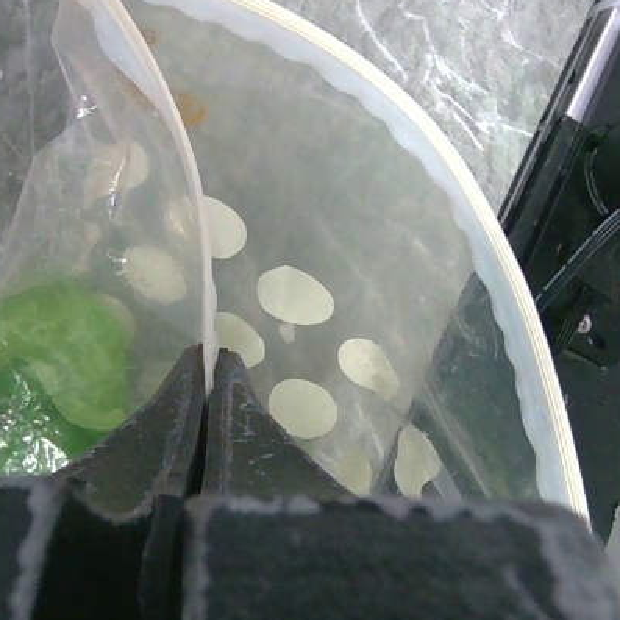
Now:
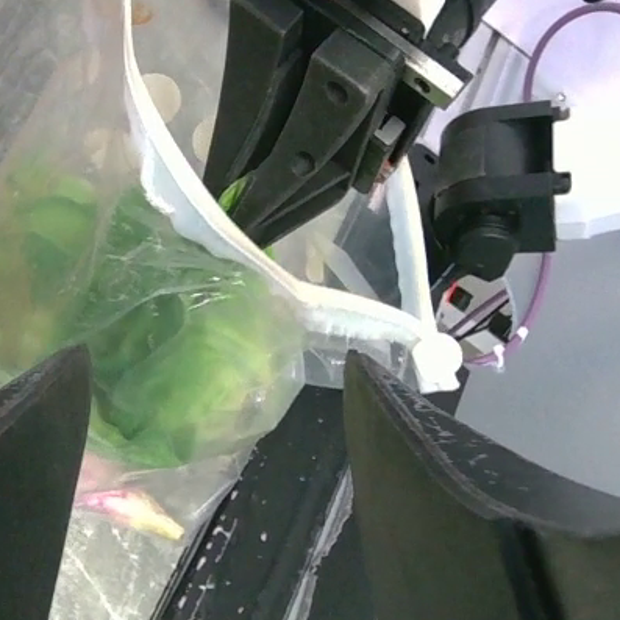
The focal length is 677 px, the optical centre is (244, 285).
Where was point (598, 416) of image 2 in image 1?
out of view
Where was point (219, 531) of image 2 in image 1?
hidden
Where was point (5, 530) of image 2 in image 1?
on the gripper
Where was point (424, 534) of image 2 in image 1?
on the gripper
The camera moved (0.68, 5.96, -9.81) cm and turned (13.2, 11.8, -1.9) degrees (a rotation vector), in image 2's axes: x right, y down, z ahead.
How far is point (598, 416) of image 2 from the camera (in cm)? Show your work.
In image 1: out of view, so can't triangulate
Depth by eye ≈ 53.5 cm
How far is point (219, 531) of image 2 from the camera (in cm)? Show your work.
In image 1: hidden, so can't triangulate
Depth by eye ≈ 38.6 cm
